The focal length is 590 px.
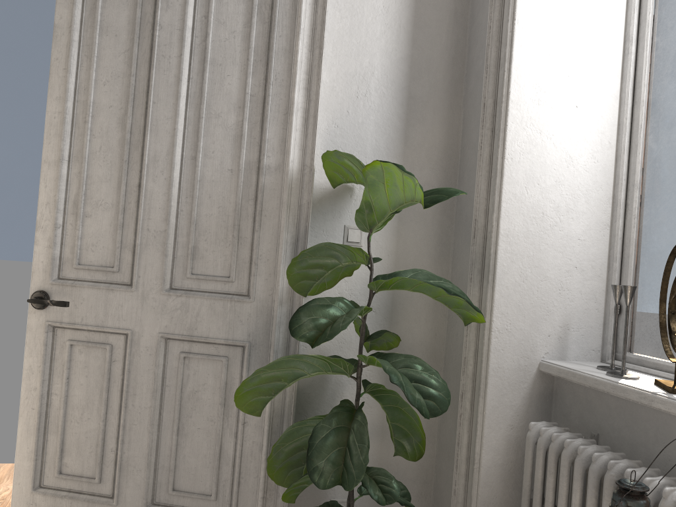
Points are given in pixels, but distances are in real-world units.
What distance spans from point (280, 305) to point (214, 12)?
120 centimetres

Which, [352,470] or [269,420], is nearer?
[352,470]

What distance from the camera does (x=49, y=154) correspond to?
2415 mm

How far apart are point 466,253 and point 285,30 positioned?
3.67 ft

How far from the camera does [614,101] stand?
218cm

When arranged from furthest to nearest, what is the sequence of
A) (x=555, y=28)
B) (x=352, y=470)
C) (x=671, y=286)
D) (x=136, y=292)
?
(x=136, y=292), (x=555, y=28), (x=671, y=286), (x=352, y=470)

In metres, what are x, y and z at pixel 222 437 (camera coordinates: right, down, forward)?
(-0.45, 0.70, 2.29)

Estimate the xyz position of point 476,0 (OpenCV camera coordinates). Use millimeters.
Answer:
(565, -1053, 2392)

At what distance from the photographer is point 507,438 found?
208cm

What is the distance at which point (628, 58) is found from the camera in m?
2.17

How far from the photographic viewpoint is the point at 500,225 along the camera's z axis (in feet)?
6.79

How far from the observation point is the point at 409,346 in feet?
7.80

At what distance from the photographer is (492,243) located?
2080 millimetres

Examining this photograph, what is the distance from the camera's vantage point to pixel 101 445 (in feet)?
7.72

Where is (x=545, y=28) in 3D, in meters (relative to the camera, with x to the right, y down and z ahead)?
(0.75, -0.83, 2.11)

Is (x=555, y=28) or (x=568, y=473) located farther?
(x=555, y=28)

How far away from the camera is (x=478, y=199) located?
2158 mm

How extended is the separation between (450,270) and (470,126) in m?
0.59

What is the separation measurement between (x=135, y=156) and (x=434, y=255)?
128 centimetres

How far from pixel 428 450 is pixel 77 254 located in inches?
64.8

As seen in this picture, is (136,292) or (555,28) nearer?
(555,28)

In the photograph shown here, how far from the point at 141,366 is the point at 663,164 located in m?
2.07

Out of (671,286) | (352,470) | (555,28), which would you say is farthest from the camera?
(555,28)
